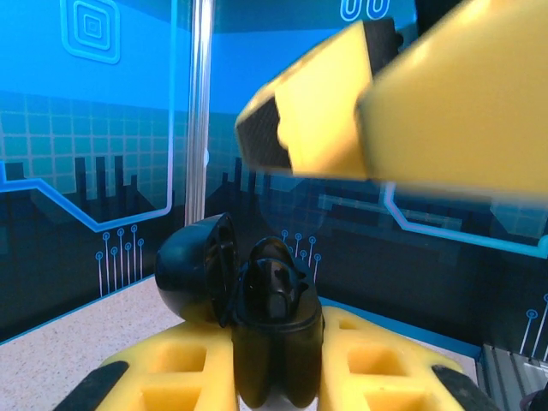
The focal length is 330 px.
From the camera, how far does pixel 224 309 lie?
74 millimetres

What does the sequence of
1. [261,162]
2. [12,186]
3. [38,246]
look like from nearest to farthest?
[261,162], [12,186], [38,246]

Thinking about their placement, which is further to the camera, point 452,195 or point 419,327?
point 419,327

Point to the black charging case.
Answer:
(274,334)

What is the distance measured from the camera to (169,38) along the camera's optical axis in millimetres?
761

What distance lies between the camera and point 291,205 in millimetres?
810

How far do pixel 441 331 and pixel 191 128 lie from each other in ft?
2.466

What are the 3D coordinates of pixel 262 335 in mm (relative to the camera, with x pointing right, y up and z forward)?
(-2, -25, 64)

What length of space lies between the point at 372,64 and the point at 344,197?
64.0 cm

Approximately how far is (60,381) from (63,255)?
0.245m

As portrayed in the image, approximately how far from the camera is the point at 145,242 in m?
0.817

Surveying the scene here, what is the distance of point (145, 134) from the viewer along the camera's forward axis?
2.476 feet

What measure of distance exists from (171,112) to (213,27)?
23.5cm

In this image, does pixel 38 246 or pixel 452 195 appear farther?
pixel 452 195

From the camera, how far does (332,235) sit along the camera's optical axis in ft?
2.534

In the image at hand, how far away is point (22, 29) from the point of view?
514 mm

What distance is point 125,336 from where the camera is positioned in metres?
0.588

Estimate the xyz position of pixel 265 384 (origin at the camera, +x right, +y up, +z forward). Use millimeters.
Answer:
(-2, -37, 68)
